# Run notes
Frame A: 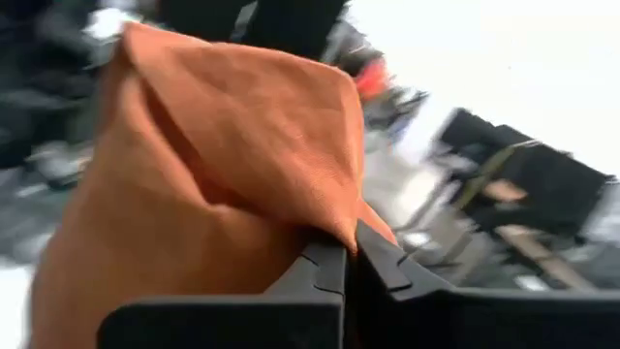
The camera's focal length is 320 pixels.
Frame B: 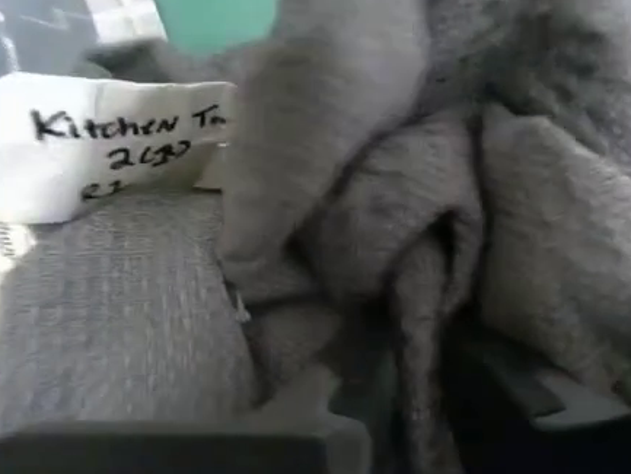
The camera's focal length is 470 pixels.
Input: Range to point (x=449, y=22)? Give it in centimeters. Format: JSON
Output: {"value_cm": 9.2}
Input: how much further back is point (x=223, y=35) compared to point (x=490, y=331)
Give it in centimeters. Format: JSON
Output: {"value_cm": 9.9}
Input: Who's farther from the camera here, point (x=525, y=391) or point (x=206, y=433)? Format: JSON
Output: {"value": "point (x=525, y=391)"}
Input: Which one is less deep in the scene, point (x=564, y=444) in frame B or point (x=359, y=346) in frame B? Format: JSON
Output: {"value": "point (x=564, y=444) in frame B"}
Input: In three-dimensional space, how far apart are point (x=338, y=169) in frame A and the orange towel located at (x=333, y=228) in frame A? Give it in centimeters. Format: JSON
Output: {"value_cm": 1.9}
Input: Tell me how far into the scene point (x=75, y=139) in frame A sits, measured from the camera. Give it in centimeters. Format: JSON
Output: {"value_cm": 36.3}
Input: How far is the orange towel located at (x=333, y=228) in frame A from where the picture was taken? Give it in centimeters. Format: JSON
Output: {"value_cm": 8.6}
